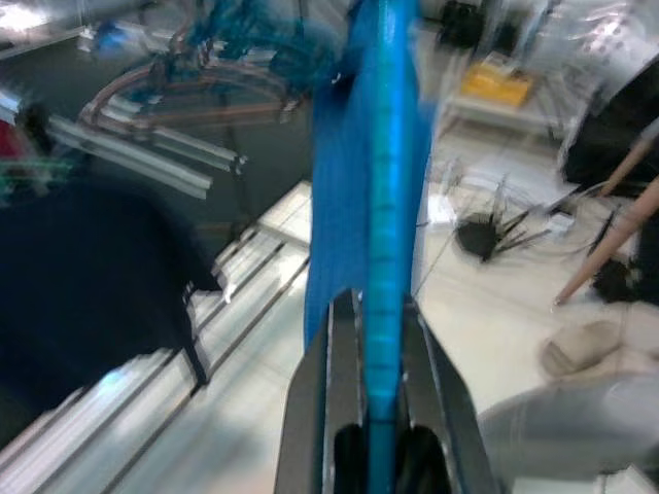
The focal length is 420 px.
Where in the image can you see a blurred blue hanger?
(384, 185)

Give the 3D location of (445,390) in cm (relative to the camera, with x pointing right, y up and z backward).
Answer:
(1.9, -2.4, -7.1)

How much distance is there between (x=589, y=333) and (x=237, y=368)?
2.863 feet

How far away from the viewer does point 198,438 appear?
937mm

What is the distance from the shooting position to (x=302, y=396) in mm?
72

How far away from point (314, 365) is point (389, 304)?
18 mm

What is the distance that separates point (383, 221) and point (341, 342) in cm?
2.4

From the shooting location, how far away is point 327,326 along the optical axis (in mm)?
82

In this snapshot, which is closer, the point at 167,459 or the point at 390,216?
the point at 390,216

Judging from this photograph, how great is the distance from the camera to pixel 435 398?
2.72 inches

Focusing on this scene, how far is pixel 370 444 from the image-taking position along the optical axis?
0.071 metres

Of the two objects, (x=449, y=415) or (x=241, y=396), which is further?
(x=241, y=396)

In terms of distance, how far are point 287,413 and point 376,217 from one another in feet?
0.126

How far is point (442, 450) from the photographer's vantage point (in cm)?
6.3

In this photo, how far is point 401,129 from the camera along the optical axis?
0.083 meters

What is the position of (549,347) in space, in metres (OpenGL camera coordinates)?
(0.538, -0.248, -1.040)

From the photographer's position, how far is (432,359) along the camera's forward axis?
7.6cm

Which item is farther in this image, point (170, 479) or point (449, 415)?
point (170, 479)
